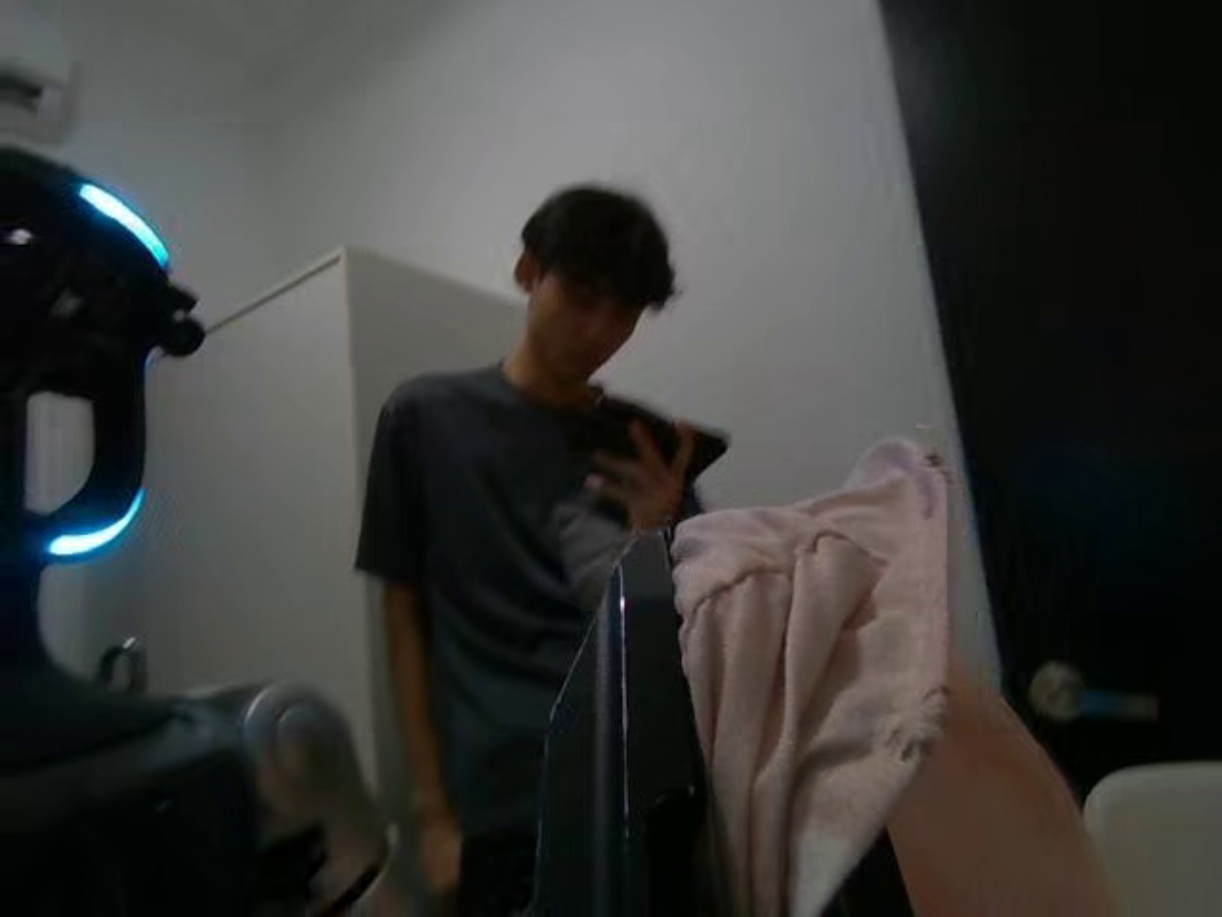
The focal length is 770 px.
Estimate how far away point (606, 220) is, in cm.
90.5
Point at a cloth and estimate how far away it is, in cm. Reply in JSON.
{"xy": [812, 602], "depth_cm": 7.9}
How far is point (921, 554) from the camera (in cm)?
8.3
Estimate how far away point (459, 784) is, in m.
0.926
